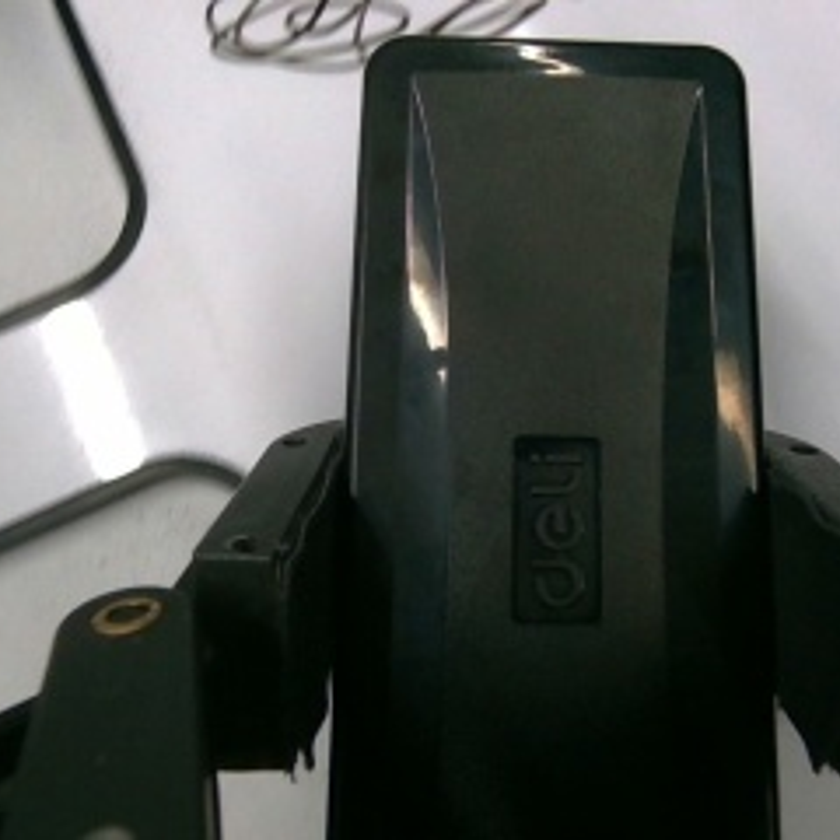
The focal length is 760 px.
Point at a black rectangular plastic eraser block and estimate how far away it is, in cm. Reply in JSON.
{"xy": [551, 677], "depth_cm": 7.3}
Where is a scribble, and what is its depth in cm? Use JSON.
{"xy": [306, 43], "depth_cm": 15.9}
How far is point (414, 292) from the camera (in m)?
0.079
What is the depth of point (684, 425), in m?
0.078
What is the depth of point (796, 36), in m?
0.159
